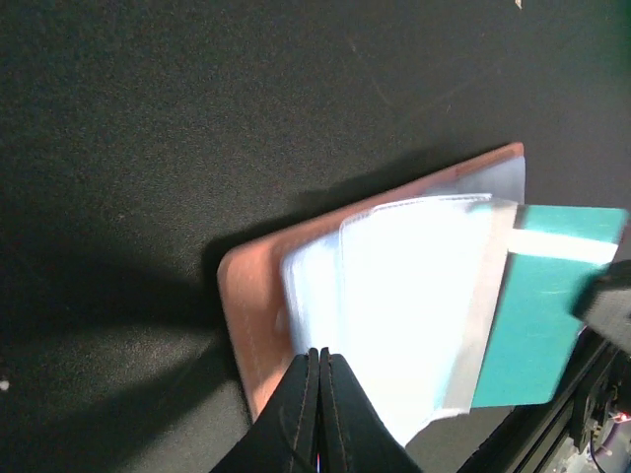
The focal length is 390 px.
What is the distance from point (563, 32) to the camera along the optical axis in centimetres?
19.5

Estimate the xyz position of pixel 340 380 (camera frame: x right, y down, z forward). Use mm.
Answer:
(5, 27, 75)

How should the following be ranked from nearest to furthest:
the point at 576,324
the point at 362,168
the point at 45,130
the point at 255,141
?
the point at 45,130 → the point at 255,141 → the point at 362,168 → the point at 576,324

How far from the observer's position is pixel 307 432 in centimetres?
5.9

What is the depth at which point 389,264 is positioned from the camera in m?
0.11

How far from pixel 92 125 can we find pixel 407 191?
9.1 cm

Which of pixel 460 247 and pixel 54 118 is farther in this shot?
pixel 460 247

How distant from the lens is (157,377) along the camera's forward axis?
0.280ft

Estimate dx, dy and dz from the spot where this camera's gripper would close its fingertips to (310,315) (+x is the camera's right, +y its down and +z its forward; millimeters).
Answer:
(-2, -14, 3)

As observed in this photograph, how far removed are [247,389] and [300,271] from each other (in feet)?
0.11

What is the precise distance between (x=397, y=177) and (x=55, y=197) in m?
0.10

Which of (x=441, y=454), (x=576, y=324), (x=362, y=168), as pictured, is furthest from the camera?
(x=441, y=454)

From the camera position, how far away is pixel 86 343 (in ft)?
0.25

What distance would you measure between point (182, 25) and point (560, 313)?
145 millimetres

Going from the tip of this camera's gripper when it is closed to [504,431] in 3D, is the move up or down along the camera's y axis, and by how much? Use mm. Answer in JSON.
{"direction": "down", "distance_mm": 90}

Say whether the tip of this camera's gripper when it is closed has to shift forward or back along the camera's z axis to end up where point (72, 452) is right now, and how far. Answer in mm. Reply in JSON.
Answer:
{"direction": "back", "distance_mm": 19}

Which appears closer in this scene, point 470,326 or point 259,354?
point 259,354

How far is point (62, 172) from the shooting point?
68 mm

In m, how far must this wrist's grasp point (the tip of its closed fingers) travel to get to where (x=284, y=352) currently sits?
0.01

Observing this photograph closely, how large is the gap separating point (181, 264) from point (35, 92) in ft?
0.13

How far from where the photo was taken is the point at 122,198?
75mm

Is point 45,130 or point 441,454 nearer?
point 45,130

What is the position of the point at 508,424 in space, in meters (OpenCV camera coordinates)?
(0.125, 0.121, 0.250)

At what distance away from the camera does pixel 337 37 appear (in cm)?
10.3

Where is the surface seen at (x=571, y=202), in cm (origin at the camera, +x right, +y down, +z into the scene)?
(16.4, -2.4, 24.7)

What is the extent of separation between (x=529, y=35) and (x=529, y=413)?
24.9 centimetres

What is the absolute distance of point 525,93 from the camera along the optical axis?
18.0cm
